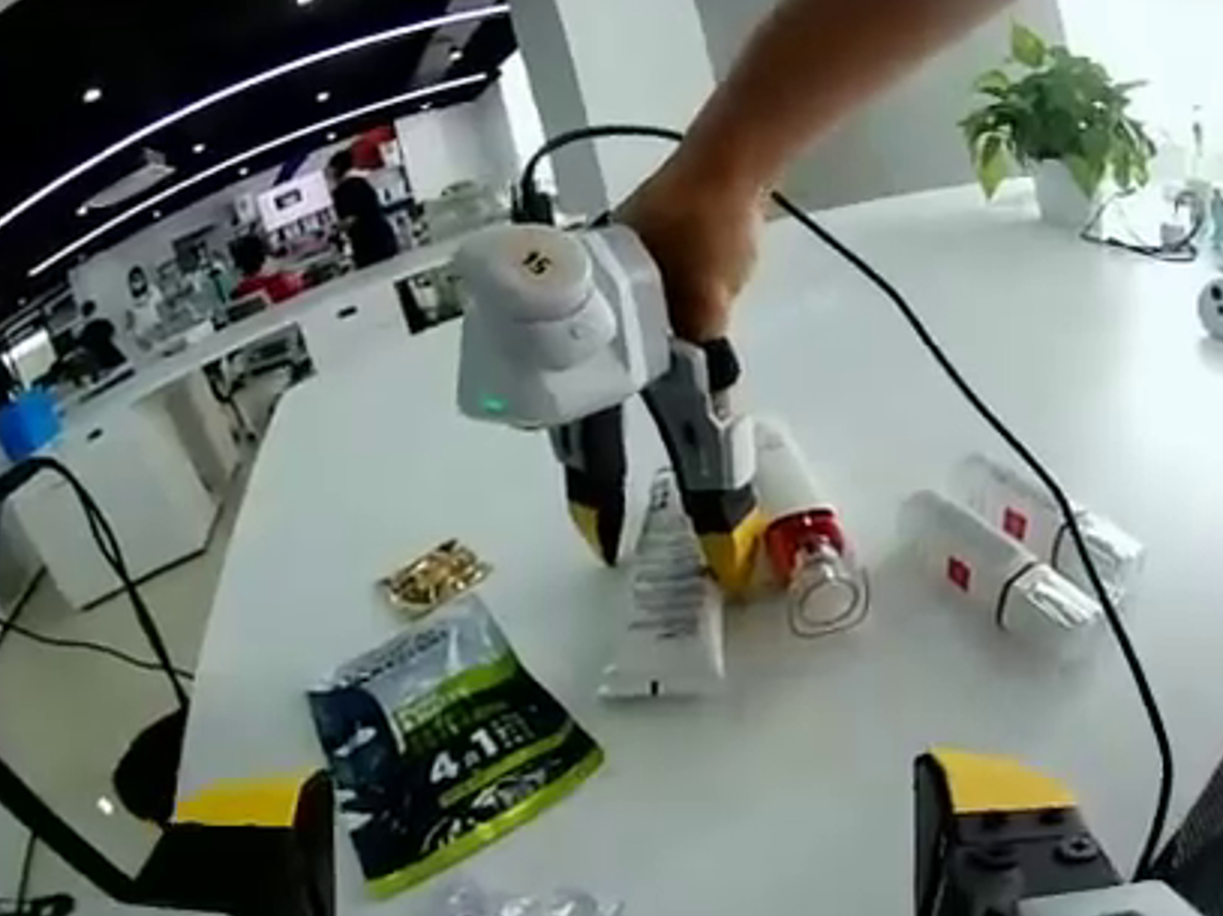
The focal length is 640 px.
### If the picture were mirrored horizontally, on which side of the green packet @ (x=449, y=749) would the small bottle @ (x=809, y=554) show up, left or right?
(a) right
(b) left
b

### If paint floods the photo upward from the bottom, does the green packet @ (x=449, y=749) stay clear of it longer than the small bottle @ (x=809, y=554)?
(a) no
(b) yes
a

### After turning the printed photo 360 degrees, which side of the small bottle @ (x=809, y=554) is the green packet @ (x=449, y=749) on, left or right?
(a) left
(b) right
a

